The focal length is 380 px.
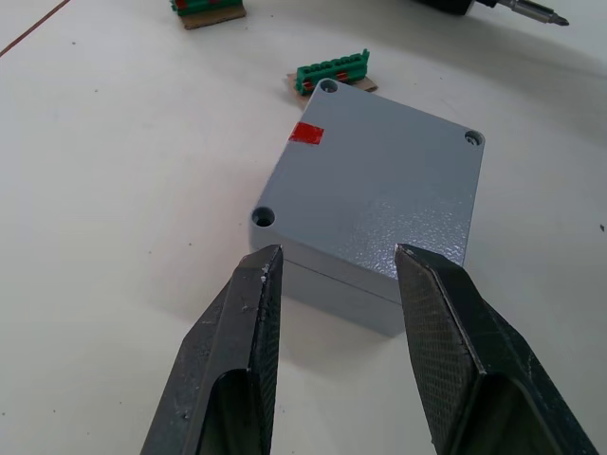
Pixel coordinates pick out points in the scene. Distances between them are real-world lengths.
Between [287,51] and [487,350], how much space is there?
215 millimetres

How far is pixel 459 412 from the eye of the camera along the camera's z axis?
0.202 ft

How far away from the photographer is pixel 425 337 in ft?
0.252

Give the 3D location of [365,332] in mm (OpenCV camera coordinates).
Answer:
(25, 42, 148)

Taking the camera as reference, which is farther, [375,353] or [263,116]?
[263,116]

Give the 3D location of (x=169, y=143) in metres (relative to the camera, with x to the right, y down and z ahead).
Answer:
(-0.067, -0.041, 0.184)

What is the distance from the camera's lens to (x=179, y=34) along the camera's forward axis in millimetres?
225

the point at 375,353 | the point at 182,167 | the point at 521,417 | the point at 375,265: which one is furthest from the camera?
the point at 182,167

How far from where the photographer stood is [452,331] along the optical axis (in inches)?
2.53

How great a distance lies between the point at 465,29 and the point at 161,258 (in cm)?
25.1

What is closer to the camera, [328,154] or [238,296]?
[238,296]

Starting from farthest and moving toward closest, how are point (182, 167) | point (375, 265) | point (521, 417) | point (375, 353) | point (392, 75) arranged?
point (392, 75) → point (182, 167) → point (375, 353) → point (375, 265) → point (521, 417)

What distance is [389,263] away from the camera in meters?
0.117

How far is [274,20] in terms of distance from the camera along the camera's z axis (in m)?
0.240

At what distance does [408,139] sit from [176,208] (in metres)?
0.103

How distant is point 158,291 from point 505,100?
0.739 ft

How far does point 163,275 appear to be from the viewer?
0.497 ft

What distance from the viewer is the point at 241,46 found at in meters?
0.225

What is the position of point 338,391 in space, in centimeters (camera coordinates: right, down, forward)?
(1.2, 6.0, 13.6)

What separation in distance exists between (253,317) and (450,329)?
35mm

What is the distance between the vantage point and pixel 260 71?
0.711ft

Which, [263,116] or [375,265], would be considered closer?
[375,265]
